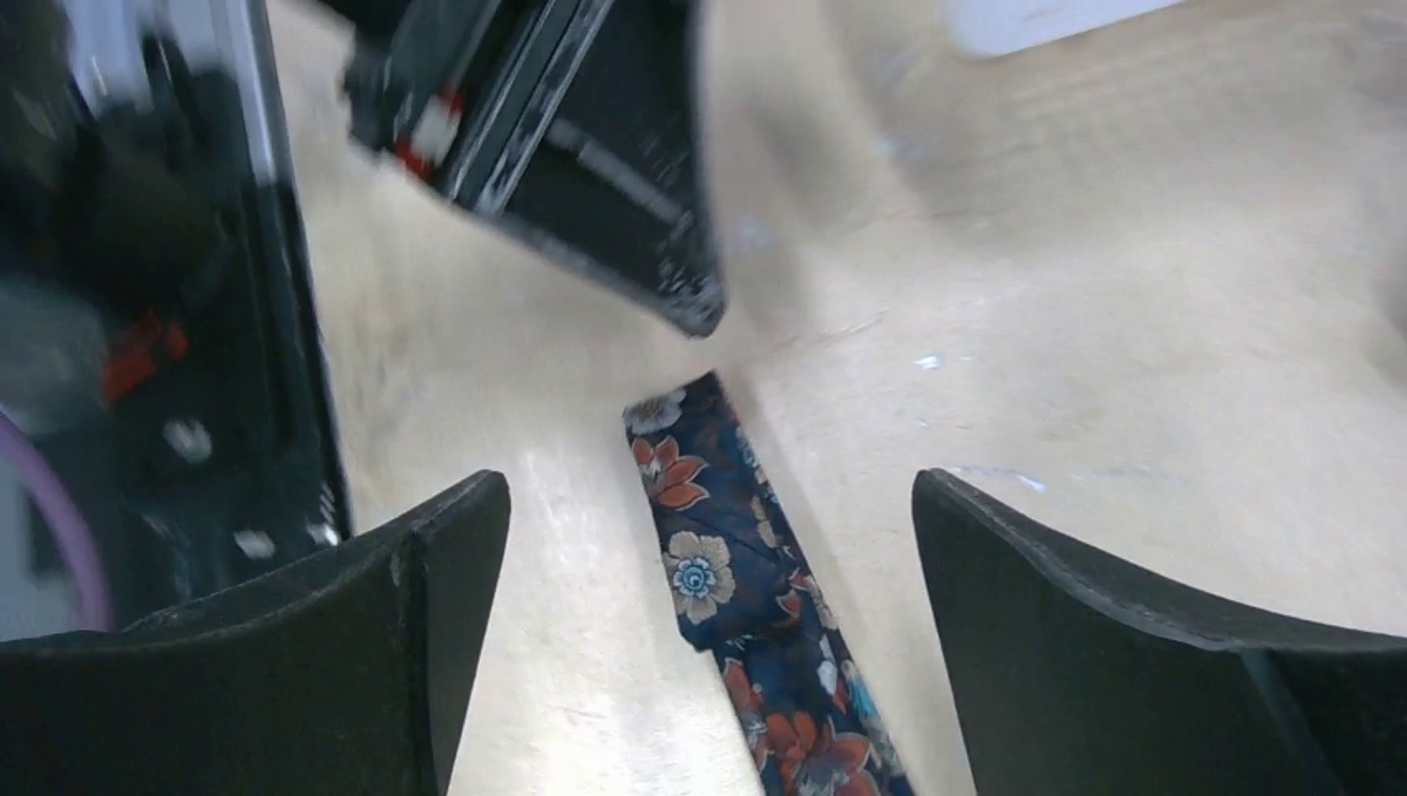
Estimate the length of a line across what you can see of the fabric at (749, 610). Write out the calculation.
Real size ≈ 4.6 cm
Edges: (686, 641), (814, 580)
Apparent size = √((814 - 686)² + (641 - 580)²) = 142 px
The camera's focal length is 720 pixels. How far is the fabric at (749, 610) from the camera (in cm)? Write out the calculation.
Distance = focal length × real size / apparent size = 720 × 4.6 / 142 = 23.3 cm
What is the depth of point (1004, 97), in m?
0.277
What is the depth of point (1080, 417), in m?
0.244
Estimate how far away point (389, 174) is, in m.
0.315
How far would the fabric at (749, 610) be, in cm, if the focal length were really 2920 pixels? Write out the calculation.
Distance = focal length × real size / apparent size = 2920 × 4.6 / 142 = 94.6 cm
